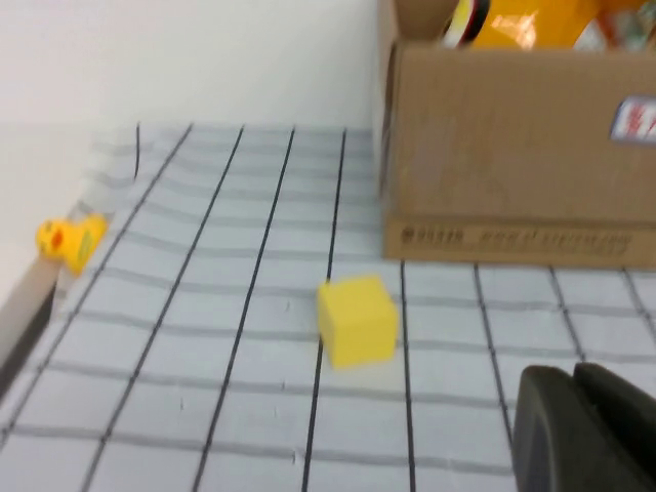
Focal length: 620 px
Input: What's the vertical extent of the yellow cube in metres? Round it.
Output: 0.04
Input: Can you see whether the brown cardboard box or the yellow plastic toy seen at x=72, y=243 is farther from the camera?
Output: yellow plastic toy
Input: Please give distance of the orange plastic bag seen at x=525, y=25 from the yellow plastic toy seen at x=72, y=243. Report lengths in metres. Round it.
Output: 0.34
